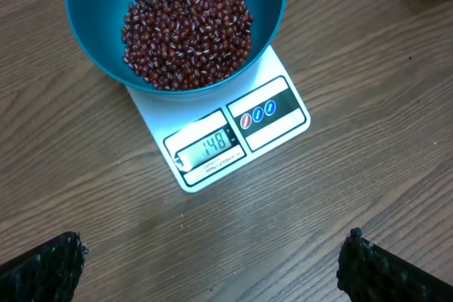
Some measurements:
Q: Compute the lateral displacement of the white scale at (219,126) from the center of the fingertips. Measure in centimetres. Digits only. Use signs: + is right.
A: +0.4
Q: Lateral offset, tool tip to the blue bowl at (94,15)? Measure in centimetres. Digits only. Count right as positive.
A: -10.2
Q: Give the up/down error between the gripper's forward axis and the blue bowl, measured in the wrist camera view. Measure in centimetres. Digits only. Positive means up.
A: +7.5
Q: whats the distance gripper tips -> the display
Measure in centimetres. Digits only.
A: 18.6
